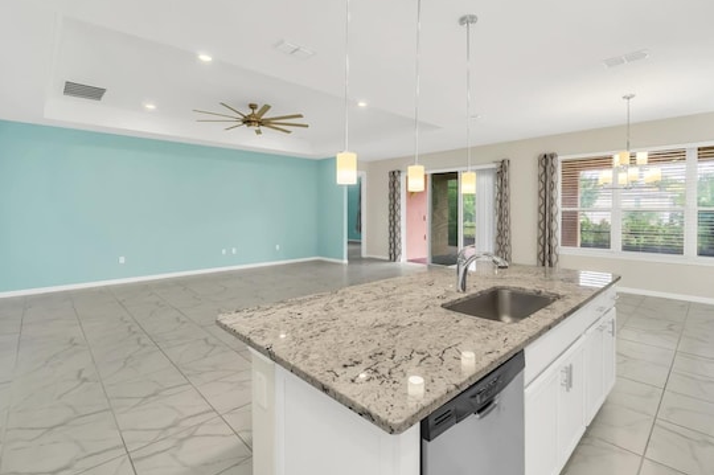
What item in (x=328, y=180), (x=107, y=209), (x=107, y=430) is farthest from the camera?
(x=328, y=180)

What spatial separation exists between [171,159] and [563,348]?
6.86 metres

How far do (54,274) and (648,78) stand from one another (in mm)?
8168

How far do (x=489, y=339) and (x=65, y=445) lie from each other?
234 centimetres

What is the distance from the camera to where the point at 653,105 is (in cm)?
413

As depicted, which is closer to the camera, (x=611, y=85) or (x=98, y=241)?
(x=611, y=85)

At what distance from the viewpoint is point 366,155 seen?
27.1 ft

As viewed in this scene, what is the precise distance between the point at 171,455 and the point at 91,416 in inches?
29.7

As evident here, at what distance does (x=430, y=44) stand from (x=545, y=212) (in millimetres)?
4370

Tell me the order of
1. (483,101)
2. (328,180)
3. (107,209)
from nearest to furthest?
1. (483,101)
2. (107,209)
3. (328,180)

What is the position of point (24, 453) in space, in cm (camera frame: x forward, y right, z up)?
(198, -176, -114)

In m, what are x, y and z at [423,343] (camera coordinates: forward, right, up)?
(1.26, 0.24, -0.38)

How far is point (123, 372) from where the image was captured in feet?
9.37

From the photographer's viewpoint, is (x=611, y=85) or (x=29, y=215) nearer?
(x=611, y=85)

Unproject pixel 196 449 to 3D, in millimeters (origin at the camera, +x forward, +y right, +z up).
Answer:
(1990, -866, -1145)

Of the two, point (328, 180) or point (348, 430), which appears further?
point (328, 180)

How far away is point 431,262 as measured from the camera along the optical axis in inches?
332

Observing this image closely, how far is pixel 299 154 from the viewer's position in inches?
302

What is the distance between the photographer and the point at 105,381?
2.72m

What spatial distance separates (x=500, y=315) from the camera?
2.13m

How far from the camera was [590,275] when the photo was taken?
2.39 metres

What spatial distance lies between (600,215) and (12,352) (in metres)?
7.59

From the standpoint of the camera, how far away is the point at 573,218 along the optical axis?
5.88 meters
